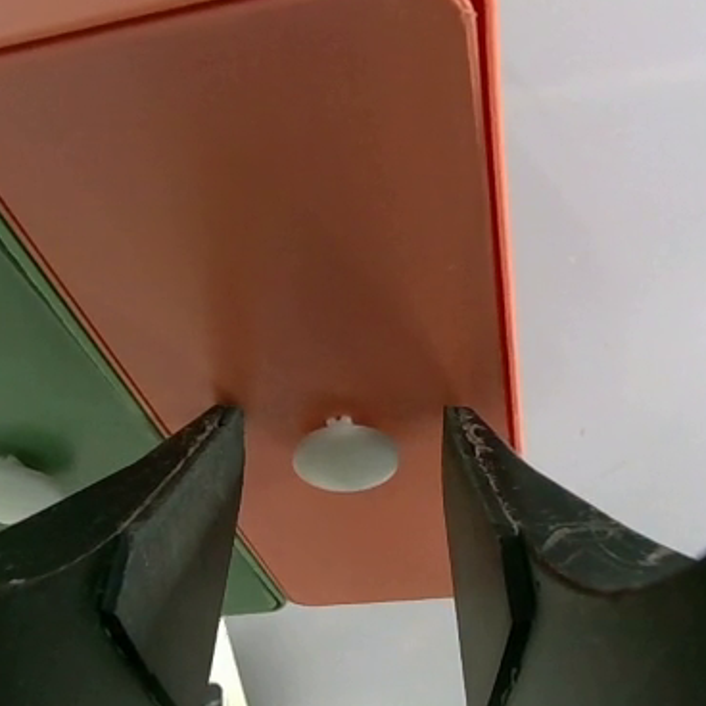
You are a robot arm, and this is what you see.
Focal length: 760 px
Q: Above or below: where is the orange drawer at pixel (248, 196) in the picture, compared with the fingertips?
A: above
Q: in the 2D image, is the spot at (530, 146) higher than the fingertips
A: yes
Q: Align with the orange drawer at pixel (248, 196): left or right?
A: left
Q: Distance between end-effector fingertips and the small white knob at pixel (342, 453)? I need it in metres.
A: 0.008
